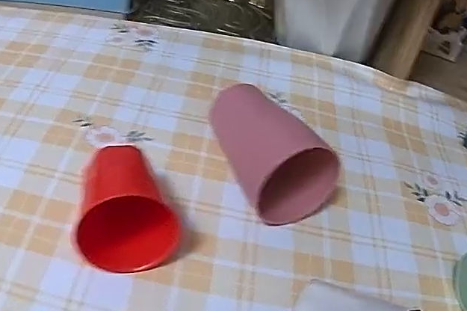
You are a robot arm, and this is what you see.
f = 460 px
If the photo were flipped upside down, which of the pink cup located at (265, 151) or the red cup located at (128, 229) would end up nearer the top edge?
the red cup
If y increases upward from the bottom of the image, is the y of the red cup located at (128, 229) minus the y of the pink cup located at (265, 151) negative or positive?
negative
In standard image pixel coordinates, would the check x(the pink cup located at (265, 151)) < x(the red cup located at (128, 229)) pass?
no
